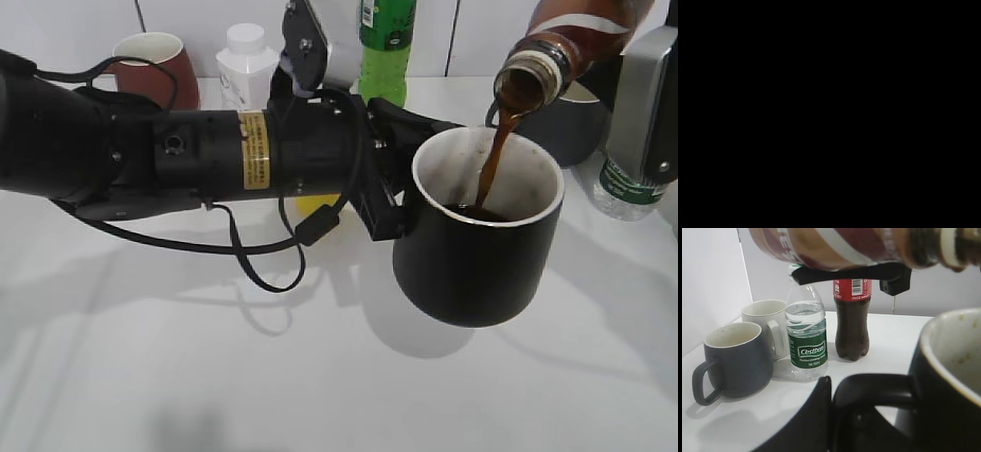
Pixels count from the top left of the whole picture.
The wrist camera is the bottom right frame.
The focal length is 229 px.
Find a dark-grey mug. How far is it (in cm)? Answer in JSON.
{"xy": [734, 359], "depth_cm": 30.4}
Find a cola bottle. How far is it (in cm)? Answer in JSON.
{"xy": [851, 317], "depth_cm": 37.9}
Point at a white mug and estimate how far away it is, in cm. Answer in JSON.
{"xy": [768, 328], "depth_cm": 38.2}
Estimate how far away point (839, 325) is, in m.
0.399
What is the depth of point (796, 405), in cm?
31.8
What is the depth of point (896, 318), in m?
0.564
